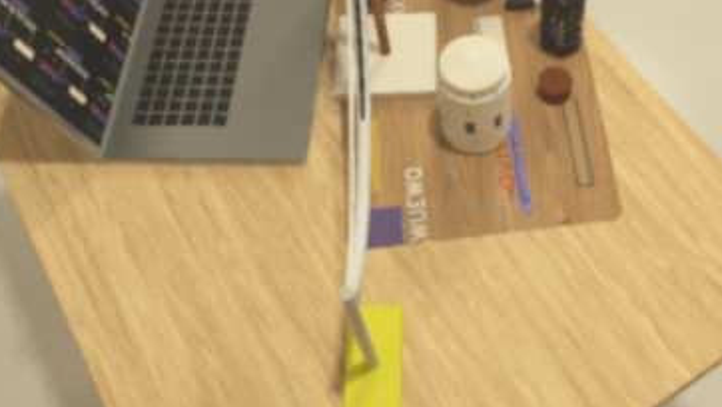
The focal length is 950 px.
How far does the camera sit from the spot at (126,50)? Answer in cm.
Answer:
120.3 cm
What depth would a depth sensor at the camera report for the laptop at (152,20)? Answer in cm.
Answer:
123.4 cm
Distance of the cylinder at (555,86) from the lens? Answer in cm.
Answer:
109.3 cm
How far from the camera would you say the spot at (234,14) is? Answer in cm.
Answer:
122.2 cm
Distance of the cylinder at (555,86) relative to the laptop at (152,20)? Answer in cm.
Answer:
51.8 cm
